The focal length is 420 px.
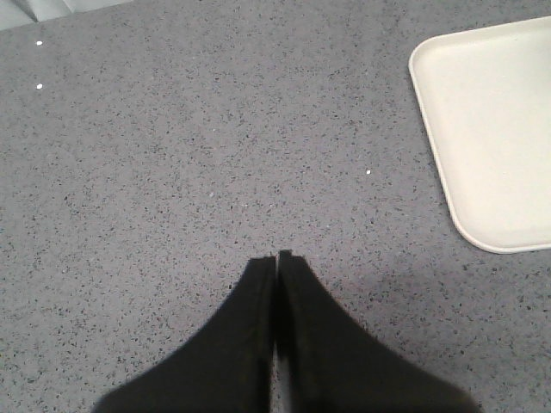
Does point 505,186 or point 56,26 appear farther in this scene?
point 56,26

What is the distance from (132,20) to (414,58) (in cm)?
34.6

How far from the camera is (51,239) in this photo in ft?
1.309

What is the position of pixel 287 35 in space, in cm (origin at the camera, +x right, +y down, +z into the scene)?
(1.2, -16.9, 47.1)

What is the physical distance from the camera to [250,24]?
1.610 ft

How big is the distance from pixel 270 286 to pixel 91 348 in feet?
0.986

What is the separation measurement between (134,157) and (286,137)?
0.155m

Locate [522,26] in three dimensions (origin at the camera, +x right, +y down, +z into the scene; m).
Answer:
(0.234, -0.153, 0.404)

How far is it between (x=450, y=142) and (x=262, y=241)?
0.185m

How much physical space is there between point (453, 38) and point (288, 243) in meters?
0.257

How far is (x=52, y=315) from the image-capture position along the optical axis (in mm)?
363

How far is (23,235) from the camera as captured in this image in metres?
0.407

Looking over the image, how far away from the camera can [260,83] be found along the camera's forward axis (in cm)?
44.5

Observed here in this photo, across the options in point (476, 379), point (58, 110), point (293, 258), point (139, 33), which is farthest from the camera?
point (139, 33)

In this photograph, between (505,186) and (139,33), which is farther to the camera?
(139,33)

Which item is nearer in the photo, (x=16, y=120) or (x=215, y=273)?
(x=215, y=273)

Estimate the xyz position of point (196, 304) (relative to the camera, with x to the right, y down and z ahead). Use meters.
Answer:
(-0.065, 0.095, 0.345)

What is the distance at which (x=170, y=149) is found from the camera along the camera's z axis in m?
0.425

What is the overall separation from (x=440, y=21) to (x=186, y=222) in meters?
0.329

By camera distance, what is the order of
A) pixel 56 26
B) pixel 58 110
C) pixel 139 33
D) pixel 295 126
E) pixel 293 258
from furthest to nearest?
pixel 56 26 → pixel 139 33 → pixel 58 110 → pixel 295 126 → pixel 293 258

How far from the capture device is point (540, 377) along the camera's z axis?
0.921 ft

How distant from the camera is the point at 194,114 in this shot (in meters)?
0.442

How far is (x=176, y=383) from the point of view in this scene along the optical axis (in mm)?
63
